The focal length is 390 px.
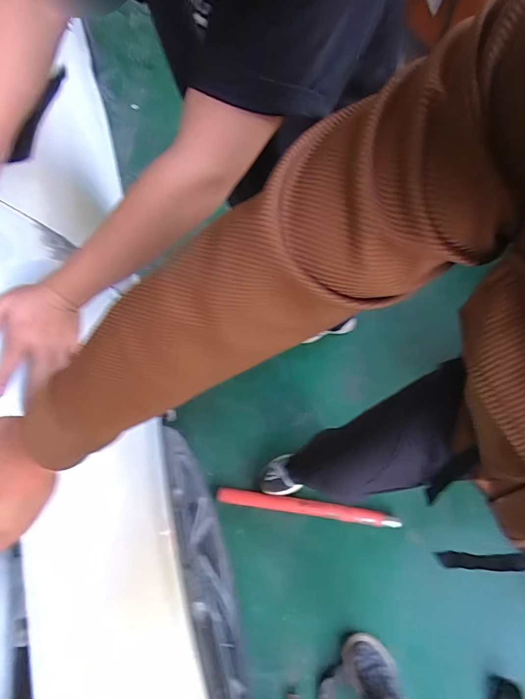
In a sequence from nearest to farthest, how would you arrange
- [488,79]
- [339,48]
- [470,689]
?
[488,79] → [339,48] → [470,689]

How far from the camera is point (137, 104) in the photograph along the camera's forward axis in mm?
2182

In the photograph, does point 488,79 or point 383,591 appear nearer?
point 488,79

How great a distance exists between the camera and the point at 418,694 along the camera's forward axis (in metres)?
1.00

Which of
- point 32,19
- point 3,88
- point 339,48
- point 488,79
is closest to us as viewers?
point 488,79

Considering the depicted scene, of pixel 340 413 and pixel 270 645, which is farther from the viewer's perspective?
pixel 340 413

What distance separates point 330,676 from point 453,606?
391 millimetres

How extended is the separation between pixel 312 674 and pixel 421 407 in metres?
0.86

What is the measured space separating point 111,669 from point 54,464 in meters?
0.32

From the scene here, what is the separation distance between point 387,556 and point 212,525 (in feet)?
1.71

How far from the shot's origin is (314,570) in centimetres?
112.9

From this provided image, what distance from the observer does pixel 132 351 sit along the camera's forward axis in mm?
270

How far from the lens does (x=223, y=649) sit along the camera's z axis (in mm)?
882

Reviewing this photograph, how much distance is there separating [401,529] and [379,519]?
0.222 feet

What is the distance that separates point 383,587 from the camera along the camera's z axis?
1109mm

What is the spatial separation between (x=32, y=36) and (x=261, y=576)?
4.118 feet

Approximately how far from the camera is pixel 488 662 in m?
1.03

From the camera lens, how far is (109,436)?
33.5cm

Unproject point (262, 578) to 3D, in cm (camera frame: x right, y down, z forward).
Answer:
(0.1, 66.4, 112.7)

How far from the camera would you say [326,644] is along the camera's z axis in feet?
3.45

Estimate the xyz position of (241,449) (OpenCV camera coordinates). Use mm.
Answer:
(-71, 341, 1326)

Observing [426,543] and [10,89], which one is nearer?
[10,89]

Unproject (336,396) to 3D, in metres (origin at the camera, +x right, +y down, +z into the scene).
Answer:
(0.249, 0.159, 1.303)
